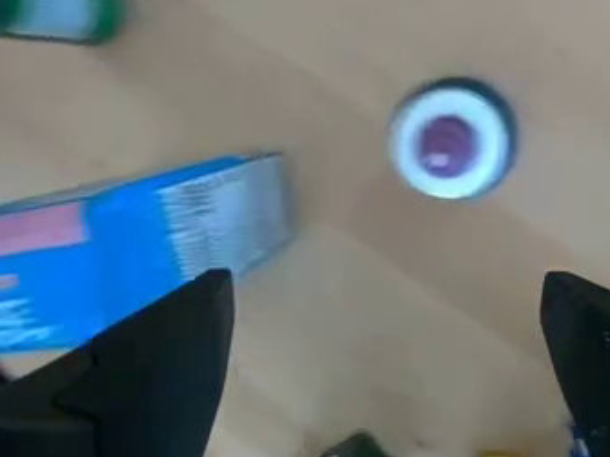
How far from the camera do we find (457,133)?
143 millimetres

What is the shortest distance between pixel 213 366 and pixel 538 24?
187mm

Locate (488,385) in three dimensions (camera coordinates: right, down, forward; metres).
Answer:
(0.081, 0.068, 0.258)

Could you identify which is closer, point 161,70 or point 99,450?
point 99,450

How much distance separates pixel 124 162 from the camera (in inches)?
11.40

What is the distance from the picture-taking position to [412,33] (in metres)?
0.232

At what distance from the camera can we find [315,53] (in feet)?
0.810

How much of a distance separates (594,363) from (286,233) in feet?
0.581

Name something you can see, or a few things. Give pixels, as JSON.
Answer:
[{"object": "white ring", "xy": [450, 142]}]

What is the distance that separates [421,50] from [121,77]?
0.141m

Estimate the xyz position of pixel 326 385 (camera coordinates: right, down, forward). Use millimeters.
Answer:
(11, 74, 283)

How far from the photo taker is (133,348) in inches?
2.96

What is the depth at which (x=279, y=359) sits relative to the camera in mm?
288

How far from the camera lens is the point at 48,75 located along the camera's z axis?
0.955ft

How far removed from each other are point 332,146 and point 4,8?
13.3 cm

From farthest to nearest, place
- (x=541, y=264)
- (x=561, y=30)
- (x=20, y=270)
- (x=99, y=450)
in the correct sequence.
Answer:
1. (x=541, y=264)
2. (x=561, y=30)
3. (x=20, y=270)
4. (x=99, y=450)

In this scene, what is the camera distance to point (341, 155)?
0.254 meters

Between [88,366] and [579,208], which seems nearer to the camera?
[88,366]
